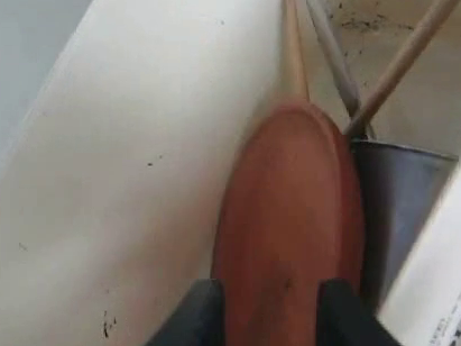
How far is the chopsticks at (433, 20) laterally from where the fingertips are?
Right 8.6 cm.
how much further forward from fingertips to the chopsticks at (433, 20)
About 19.3 cm.
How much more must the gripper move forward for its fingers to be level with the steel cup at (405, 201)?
About 8.9 cm.
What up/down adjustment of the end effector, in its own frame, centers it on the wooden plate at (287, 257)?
Down 4.4 cm.
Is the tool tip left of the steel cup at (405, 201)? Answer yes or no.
Yes.
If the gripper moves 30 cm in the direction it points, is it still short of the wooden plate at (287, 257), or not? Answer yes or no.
No.
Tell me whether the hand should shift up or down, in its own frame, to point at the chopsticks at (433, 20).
Up.
